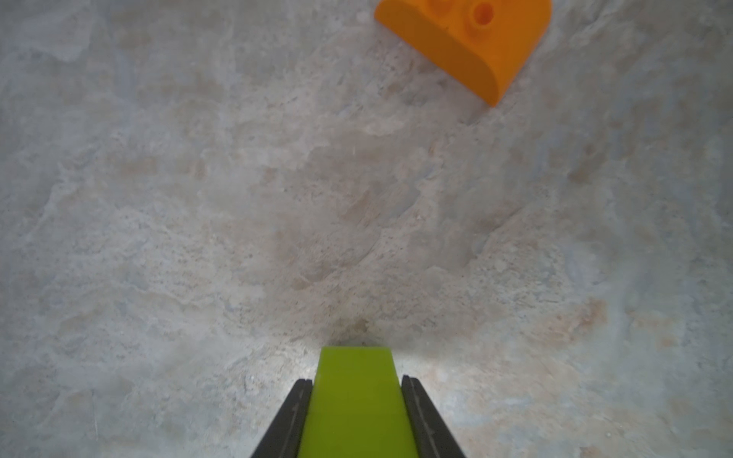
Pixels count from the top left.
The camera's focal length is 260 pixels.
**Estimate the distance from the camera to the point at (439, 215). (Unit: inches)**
The camera is 4.7in from the point at (439, 215).

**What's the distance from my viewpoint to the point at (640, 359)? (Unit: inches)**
Approximately 4.7in.

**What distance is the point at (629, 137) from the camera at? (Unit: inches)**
Maybe 4.4in.

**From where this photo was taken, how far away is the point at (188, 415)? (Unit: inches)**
Close to 5.3in.

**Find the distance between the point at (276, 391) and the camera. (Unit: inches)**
About 5.2in from the camera.

